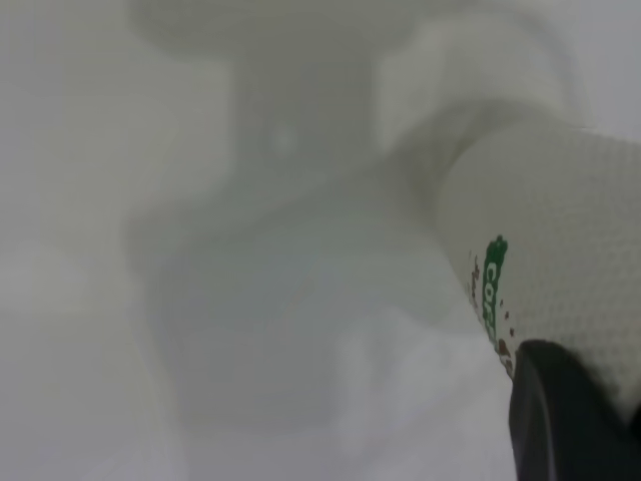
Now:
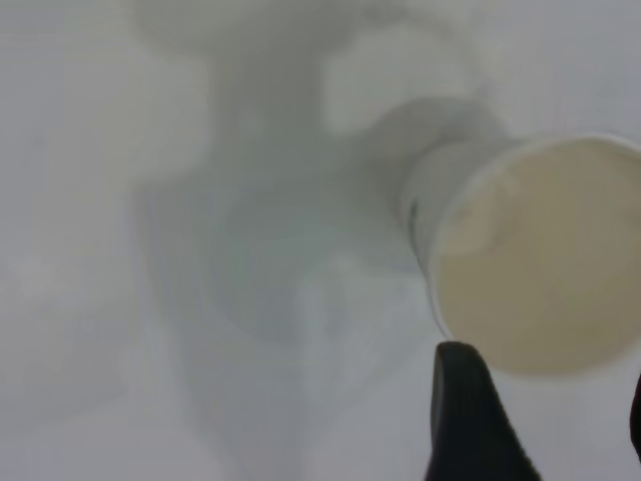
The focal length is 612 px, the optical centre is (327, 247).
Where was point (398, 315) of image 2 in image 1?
[444, 380]
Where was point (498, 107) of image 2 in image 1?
[595, 113]
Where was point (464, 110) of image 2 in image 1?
[549, 116]
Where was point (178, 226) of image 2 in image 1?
[159, 261]
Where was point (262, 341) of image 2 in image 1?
[267, 409]
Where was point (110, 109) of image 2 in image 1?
[67, 102]
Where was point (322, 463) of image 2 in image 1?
out of view
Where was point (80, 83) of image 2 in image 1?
[25, 65]
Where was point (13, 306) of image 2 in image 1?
out of view
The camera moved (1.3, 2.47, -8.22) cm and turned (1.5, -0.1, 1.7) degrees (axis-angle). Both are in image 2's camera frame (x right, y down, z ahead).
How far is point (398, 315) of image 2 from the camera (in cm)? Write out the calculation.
Same point in image 1: (444, 380)
Lens distortion: small
Corrected for the turn = (444, 380) rotated by (-1.5, 0.1, -1.7) degrees = (450, 393)
Parallax in y = 393 - 315 = 78 px
Pixels from centre = 393 - 247 = 146 px
Depth = (focal length * move down - pixels from centre * move ahead) / parallax = (612 * 2.47 - 146 * (-8.22)) / 78 = (1511.64 - (-1200.12)) / 78 = 2711.76 / 78 = 34.8 cm
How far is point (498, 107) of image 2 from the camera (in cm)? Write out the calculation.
Same point in image 1: (595, 113)
Lens distortion: small
Corrected for the turn = (595, 113) rotated by (-1.5, 0.1, -1.7) degrees = (591, 122)
Parallax in x = 591 - 498 = 93 px
Pixels from centre = 591 - 327 = 264 px
Depth = (focal length * move right - pixels from centre * move ahead) / parallax = (612 * 1.3 - 264 * (-8.22)) / 93 = (795.6 - (-2170.08)) / 93 = 2965.68 / 93 = 31.9 cm
